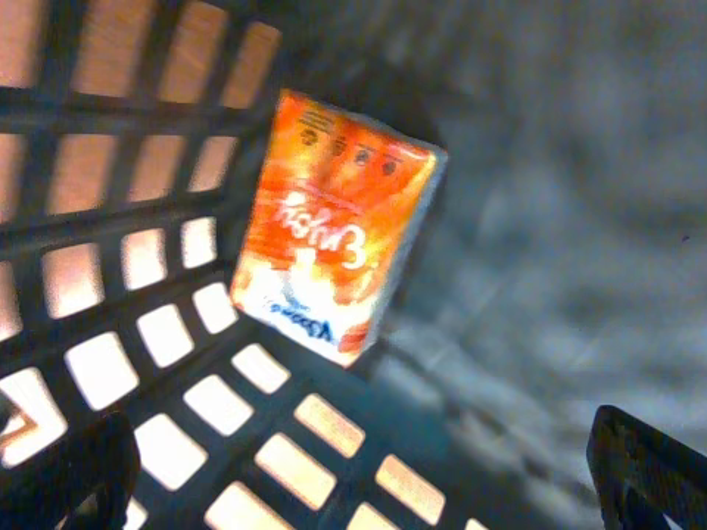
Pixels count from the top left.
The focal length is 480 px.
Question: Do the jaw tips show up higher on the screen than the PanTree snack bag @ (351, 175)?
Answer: No.

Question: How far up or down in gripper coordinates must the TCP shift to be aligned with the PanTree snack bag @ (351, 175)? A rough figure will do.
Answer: 4 centimeters up.

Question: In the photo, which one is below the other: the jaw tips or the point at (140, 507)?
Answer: The point at (140, 507).

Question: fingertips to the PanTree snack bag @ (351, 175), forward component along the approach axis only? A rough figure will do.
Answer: 6 centimeters.

